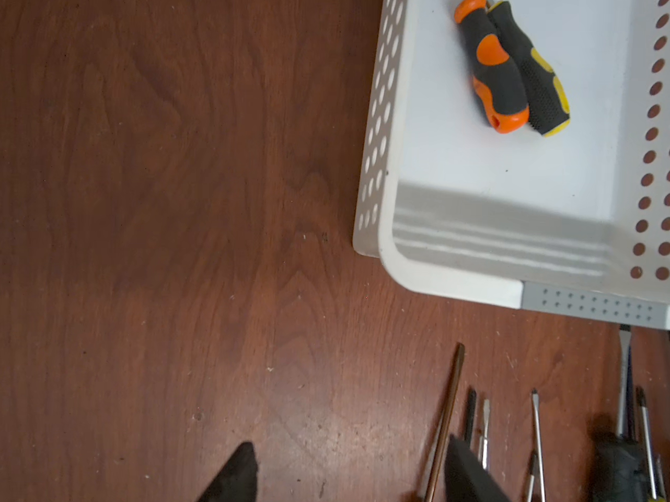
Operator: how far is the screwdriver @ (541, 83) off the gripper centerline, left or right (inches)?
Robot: 4.7 in to the right
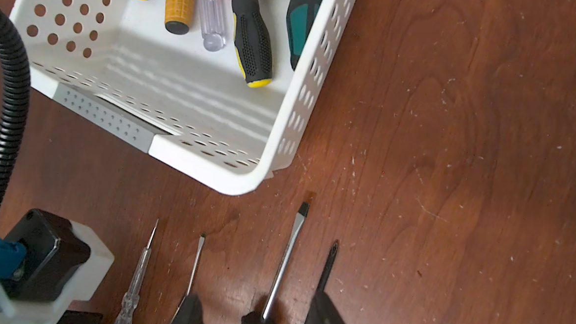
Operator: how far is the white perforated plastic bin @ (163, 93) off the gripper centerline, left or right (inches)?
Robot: 2.9 in to the left
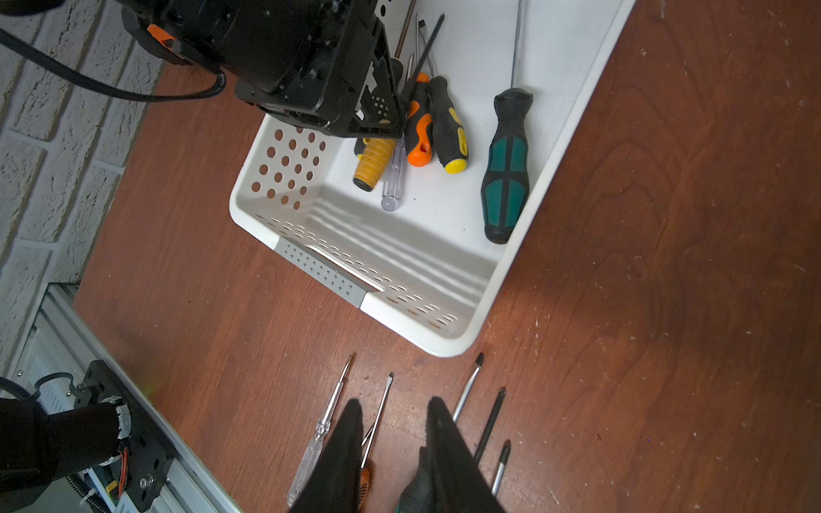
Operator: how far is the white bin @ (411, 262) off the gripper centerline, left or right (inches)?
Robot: 0.6 in to the right
